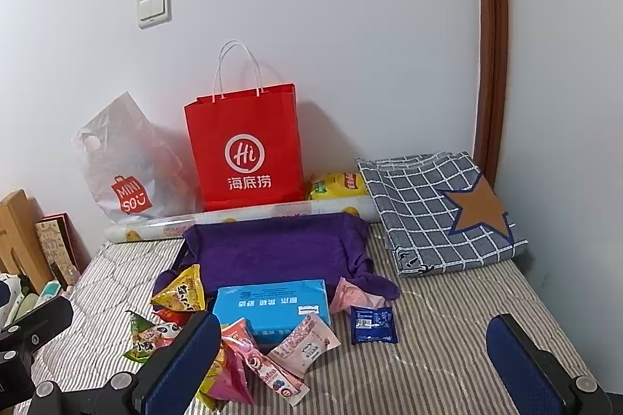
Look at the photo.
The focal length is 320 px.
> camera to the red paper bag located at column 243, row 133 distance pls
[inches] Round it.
approximately 23 in
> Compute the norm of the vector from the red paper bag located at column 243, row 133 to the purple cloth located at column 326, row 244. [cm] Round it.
approximately 27 cm
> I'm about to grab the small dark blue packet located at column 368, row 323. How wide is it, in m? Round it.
approximately 0.06 m
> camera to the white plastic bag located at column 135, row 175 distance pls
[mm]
approximately 539 mm
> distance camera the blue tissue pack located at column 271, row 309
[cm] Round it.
approximately 38 cm
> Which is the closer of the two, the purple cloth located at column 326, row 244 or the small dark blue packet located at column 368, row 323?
the small dark blue packet
